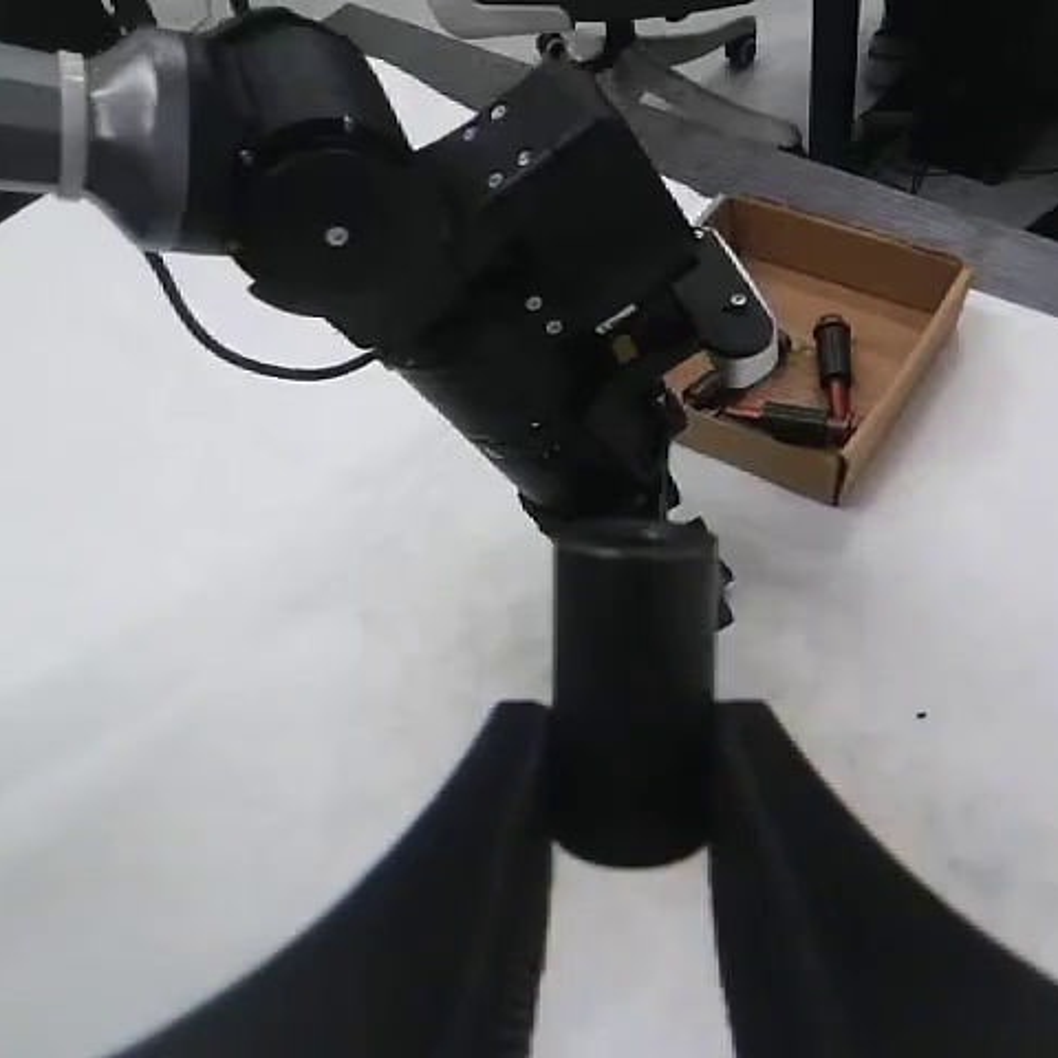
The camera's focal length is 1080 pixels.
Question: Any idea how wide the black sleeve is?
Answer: 0.7 inches

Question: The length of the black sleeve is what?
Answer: 1.4 inches

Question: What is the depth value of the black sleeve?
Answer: 4.4 inches

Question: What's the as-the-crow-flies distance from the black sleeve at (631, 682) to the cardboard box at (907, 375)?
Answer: 17.9 inches

